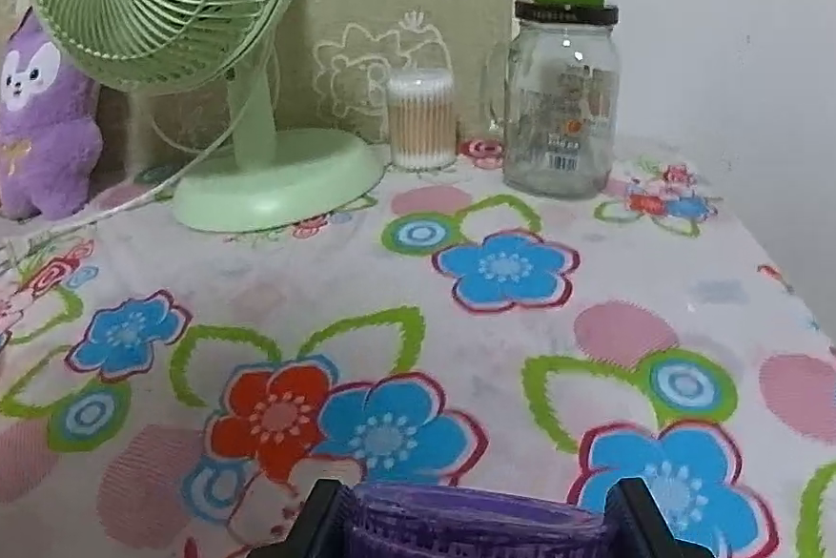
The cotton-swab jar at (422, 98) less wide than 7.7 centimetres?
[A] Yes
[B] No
A
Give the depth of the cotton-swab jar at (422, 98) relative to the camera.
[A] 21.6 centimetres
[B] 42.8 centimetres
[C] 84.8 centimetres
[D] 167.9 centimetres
B
